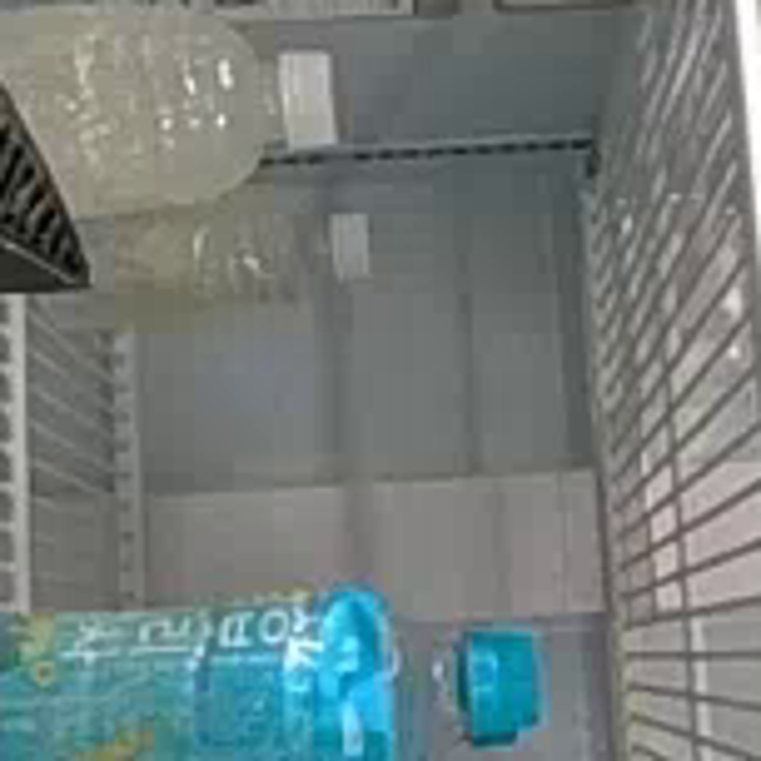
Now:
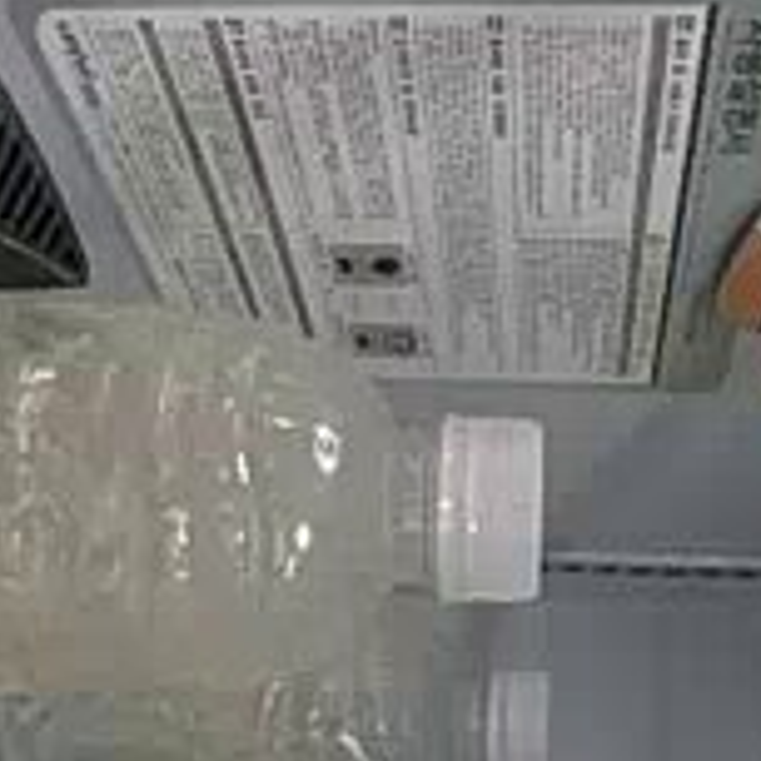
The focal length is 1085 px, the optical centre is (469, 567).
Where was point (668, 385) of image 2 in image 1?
[425, 13]
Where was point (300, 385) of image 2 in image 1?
[208, 42]
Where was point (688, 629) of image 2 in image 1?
[476, 193]
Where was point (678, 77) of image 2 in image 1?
out of view
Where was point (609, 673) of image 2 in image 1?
[422, 231]
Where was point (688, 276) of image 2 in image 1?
out of view
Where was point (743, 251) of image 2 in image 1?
out of view
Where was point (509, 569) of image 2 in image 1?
[321, 131]
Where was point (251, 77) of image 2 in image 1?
out of view
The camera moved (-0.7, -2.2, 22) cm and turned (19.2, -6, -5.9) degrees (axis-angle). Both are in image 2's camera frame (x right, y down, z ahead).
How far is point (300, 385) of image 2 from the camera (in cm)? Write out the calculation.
Match in image 1: (208, 42)
Lens distortion: small
With the camera's turn undone = (208, 42) rotated by (-19.2, 6, 5.9) degrees = (377, 430)
Disparity in x = 377 - 300 = 77 px
Pixels from centre = 377 - 469 = -92 px
Depth = (focal length * move right - pixels from centre * move ahead) / disparity = (1085 * (-0.7) - (-92) * 22) / 77 = (-759.5 - (-2024)) / 77 = 1264.5 / 77 = 16.4 cm
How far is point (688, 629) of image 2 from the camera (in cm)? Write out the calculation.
Match in image 1: (476, 193)
Lens distortion: small
With the camera's turn undone = (476, 193) rotated by (-19.2, 6, 5.9) degrees = (606, 577)
Disparity in x = 606 - 688 = -82 px
Pixels from centre = 606 - 469 = 137 px
Depth = (focal length * move right - pixels from centre * move ahead) / disparity = (1085 * (-0.7) - 137 * 22) / (-82) = (-759.5 - 3014) / (-82) = -3773.5 / (-82) = 46.0 cm
